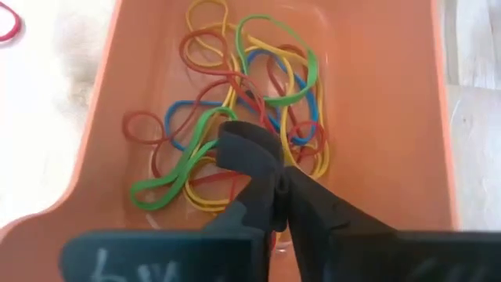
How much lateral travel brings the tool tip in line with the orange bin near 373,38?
right: 61 mm
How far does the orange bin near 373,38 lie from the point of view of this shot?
around 149 mm
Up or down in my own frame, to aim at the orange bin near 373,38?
up
